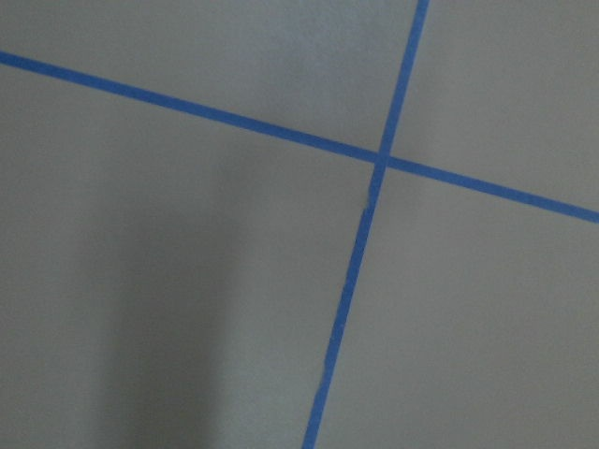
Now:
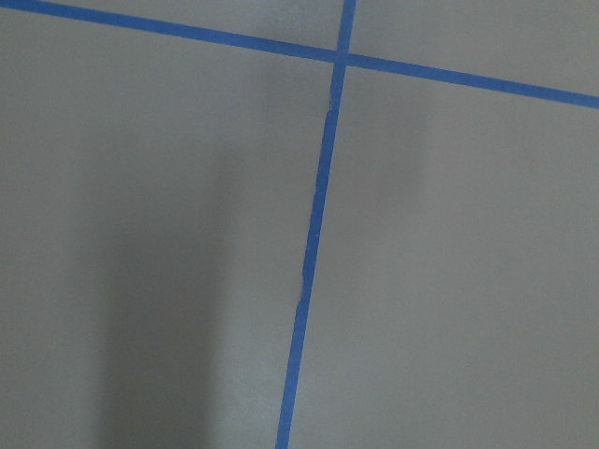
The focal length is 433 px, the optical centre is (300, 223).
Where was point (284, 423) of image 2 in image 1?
out of view
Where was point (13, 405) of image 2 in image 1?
out of view
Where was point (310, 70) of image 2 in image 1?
[351, 168]
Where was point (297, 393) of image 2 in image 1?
out of view
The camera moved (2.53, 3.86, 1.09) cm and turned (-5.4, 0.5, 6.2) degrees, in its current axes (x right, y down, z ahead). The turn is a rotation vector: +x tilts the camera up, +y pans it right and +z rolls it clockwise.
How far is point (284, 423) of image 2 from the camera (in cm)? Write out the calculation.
Match in image 1: out of view, so can't triangulate
Estimated depth ≈ 35.3 cm
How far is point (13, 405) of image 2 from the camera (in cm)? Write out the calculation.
Match in image 1: out of view, so can't triangulate
Estimated depth ≈ 33.9 cm
